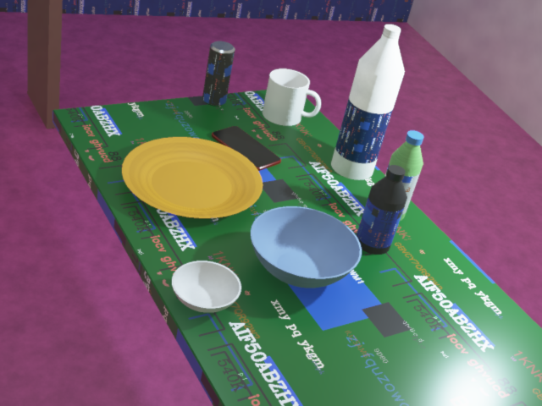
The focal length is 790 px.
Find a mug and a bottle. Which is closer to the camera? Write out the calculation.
Mug: pixel (288, 99), depth ≈ 167.5 cm
Bottle: pixel (383, 212), depth ≈ 134.7 cm
Compare the depths: 134.7 < 167.5
Closer: bottle
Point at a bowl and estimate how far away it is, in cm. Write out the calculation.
Location: (305, 246)
Endpoints: (250, 229), (356, 264)
Span in the image = sqrt((356 - 250)^2 + (264 - 229)^2) = 112 px
Actual span ≈ 18.3 cm
Depth = focal length * actual span / span in the image = 790 * 18.3 / 112 = 129.1 cm
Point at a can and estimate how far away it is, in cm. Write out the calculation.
Location: (218, 73)
Endpoints: (213, 105), (223, 41)
Span in the image = sqrt((223 - 213)^2 + (105 - 41)^2) = 65 px
Actual span ≈ 13.9 cm
Depth = focal length * actual span / span in the image = 790 * 13.9 / 65 = 168.9 cm
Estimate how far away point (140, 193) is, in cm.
138.6
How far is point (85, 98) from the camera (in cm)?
345.0
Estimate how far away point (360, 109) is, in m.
1.503
